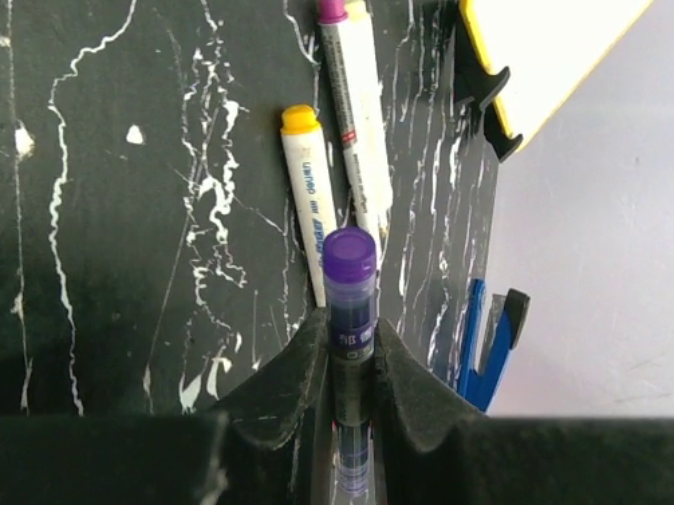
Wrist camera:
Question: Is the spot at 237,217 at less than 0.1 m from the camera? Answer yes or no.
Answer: no

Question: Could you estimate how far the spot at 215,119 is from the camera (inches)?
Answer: about 5.8 in

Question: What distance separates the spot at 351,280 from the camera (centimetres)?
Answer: about 10.3 cm

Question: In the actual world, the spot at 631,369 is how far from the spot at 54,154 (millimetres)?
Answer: about 688 mm

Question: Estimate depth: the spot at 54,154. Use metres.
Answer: about 0.104 m

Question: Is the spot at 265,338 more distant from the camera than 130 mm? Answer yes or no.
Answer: yes

